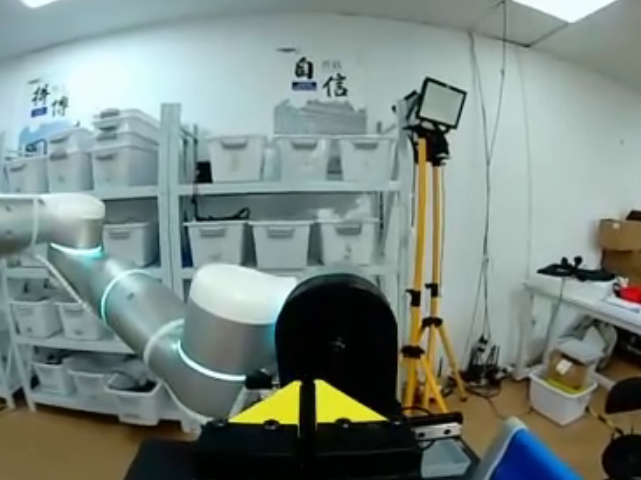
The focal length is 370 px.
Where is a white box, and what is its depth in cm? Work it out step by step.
Location: (281, 240)
Endpoints: (256, 245), (307, 245)
Size in pixels = 307 - 256 = 51 px
Actual size ≈ 23.7 cm
Depth = focal length · actual size / size in pixels = 370 · 23.7 / 51 = 171.9 cm
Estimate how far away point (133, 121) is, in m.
1.68
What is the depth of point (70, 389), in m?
1.87
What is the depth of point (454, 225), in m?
2.41
